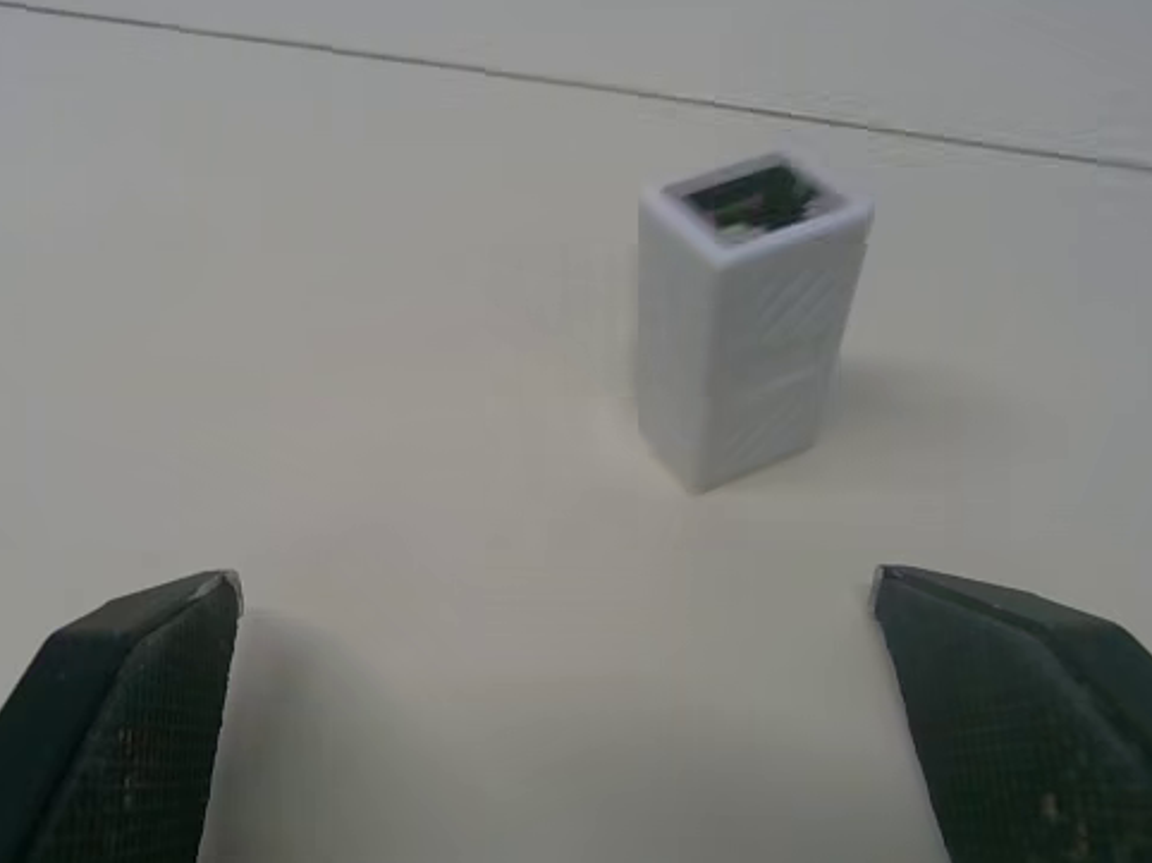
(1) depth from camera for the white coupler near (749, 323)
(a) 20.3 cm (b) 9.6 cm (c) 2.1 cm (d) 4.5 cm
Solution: b
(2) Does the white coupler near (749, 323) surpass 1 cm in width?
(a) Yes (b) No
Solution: a
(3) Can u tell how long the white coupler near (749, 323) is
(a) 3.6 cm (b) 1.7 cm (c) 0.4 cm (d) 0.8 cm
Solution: a
